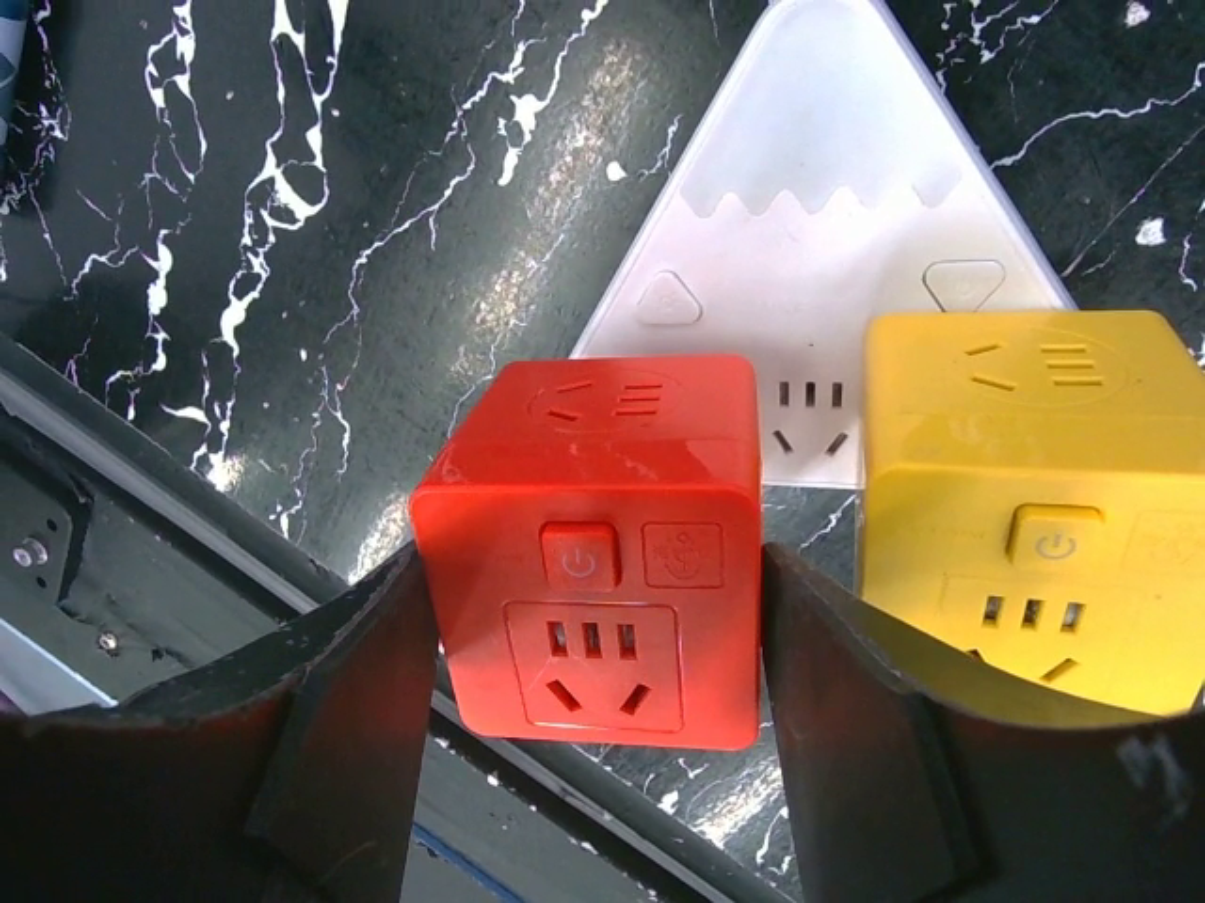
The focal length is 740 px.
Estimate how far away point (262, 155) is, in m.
0.240
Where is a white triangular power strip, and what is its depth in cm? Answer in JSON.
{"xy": [831, 198], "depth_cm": 15.4}
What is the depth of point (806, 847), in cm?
11.1
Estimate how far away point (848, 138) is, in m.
0.148
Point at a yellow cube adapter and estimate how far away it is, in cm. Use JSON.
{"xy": [1036, 508], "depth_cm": 11.7}
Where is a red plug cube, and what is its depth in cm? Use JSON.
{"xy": [588, 512], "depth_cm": 11.9}
